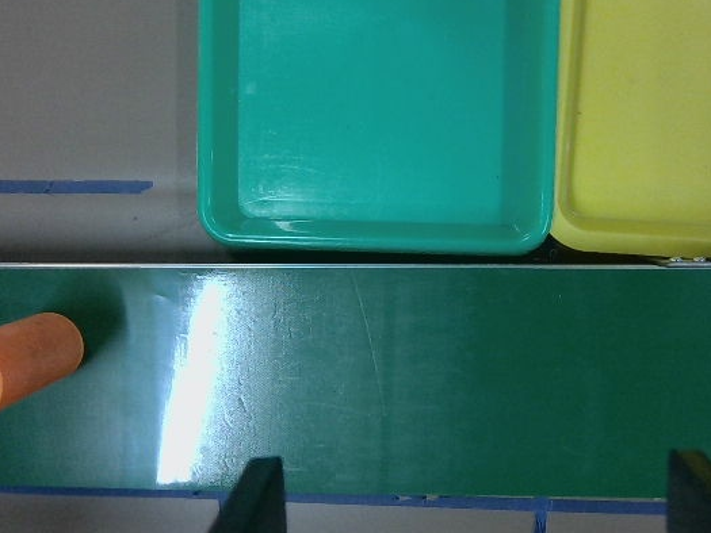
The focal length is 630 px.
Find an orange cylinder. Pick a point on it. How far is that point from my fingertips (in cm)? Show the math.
Where the fingertips would meet: at (471, 467), depth ≈ 16.0 cm
Orange cylinder: at (35, 349), depth ≈ 37.4 cm
Ahead = object depth - fingertip depth = 37.4 - 16.0 = 21.4 cm
Right of the fingertips ≈ -24.4 cm
Down from the fingertips ≈ 0.7 cm
Total distance = √(ahead² + right² + down²) = √(21.4² + (-24.4)² + 0.7²) = 32.5 cm
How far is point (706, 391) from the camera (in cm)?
39.8
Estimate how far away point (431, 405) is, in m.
0.41
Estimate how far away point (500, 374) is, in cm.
40.3
